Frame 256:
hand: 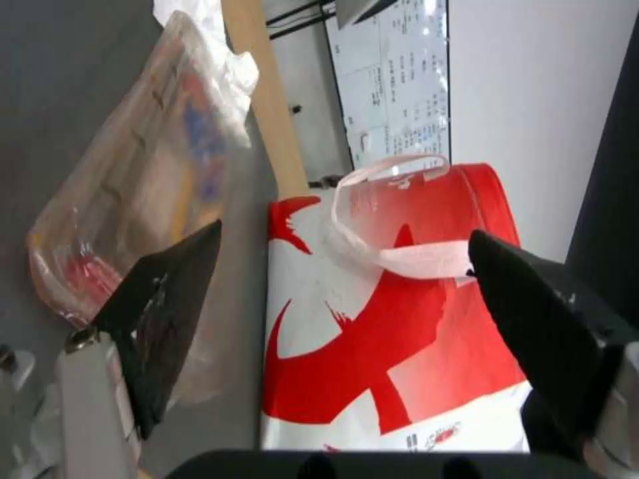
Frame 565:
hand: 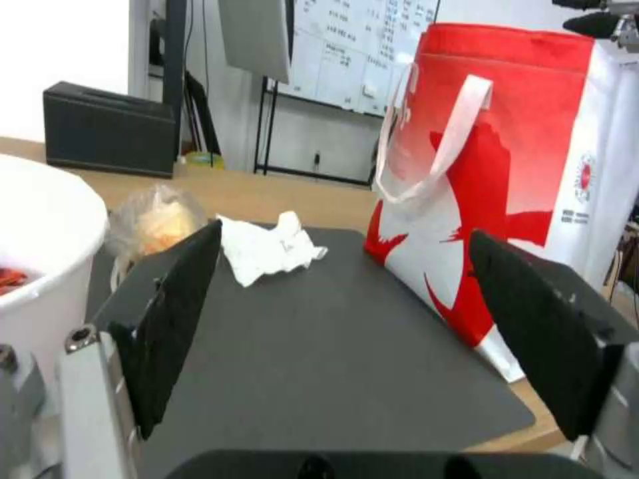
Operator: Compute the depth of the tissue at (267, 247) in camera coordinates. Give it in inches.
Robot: approximately 18.3 inches
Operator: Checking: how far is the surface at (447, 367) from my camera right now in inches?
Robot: approximately 14.5 inches
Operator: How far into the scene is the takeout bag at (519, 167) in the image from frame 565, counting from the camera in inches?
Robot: approximately 13.1 inches
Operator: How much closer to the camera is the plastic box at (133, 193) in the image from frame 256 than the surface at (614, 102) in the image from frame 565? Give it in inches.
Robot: 5.7 inches
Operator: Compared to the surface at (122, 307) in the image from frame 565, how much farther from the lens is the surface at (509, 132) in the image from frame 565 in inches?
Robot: approximately 10.0 inches
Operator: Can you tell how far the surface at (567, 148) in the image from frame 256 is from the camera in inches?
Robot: approximately 115.3 inches
